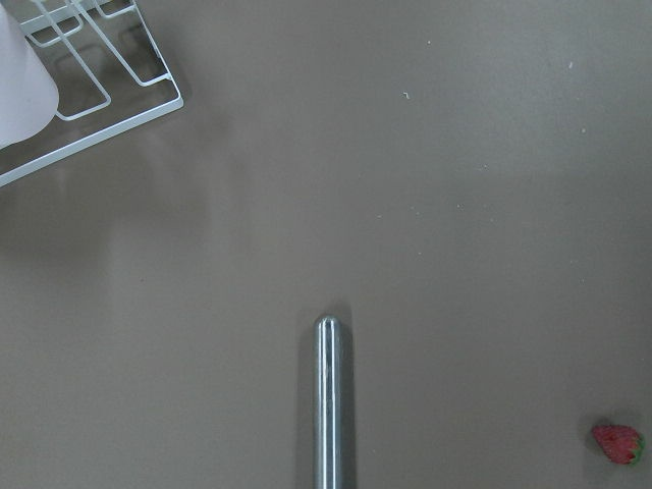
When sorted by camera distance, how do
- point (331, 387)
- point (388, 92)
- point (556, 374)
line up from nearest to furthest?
point (331, 387), point (556, 374), point (388, 92)

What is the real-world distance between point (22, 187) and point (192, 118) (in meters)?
0.157

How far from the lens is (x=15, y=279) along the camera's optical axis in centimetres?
39.4

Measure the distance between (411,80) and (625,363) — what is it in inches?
12.78

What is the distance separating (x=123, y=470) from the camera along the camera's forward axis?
0.371 m

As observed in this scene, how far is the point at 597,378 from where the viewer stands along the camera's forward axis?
16.34 inches

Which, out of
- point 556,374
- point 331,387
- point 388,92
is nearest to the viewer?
point 331,387

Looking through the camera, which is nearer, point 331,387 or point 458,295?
point 331,387

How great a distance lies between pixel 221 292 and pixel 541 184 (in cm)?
31.2

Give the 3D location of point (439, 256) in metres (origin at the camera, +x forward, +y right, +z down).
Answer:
(0.427, 0.102, 0.008)

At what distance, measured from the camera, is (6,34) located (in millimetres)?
284

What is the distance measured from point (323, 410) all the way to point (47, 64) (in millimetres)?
395

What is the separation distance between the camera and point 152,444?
1.234 feet

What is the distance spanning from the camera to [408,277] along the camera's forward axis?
1.380 ft

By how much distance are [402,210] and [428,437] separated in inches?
7.73

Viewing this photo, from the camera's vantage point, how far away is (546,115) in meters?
0.465

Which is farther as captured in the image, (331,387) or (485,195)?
(485,195)

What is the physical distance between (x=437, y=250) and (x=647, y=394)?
0.733 feet

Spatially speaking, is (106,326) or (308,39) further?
(308,39)

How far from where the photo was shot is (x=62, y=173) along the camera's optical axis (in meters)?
0.415

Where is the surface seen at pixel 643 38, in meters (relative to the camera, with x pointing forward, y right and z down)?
(0.493, 0.332, -0.219)

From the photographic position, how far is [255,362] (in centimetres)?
39.5

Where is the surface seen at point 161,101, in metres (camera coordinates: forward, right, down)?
(0.433, -0.151, -0.133)
